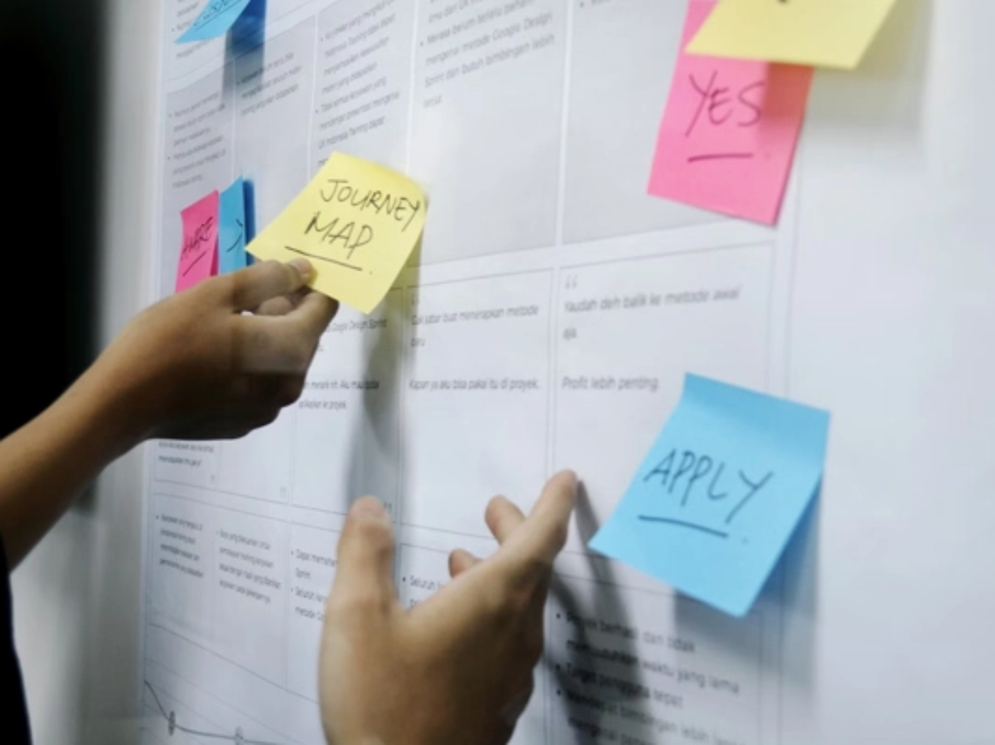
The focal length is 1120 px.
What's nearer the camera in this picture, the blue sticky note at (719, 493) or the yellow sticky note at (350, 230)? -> the blue sticky note
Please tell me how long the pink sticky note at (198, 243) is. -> 5.8 cm
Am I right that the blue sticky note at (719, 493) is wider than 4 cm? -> yes
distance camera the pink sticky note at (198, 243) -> 68.2 cm
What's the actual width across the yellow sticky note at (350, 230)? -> 7.2 cm
